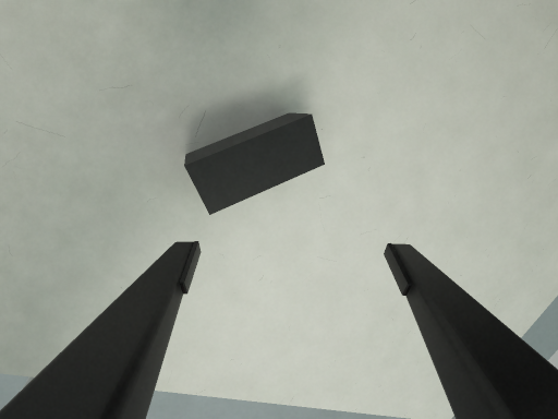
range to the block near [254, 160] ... 8in
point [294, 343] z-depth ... 14in
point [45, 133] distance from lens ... 8in
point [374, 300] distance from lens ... 15in
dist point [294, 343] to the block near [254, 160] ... 11in
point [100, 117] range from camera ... 8in
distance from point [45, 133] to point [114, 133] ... 2in
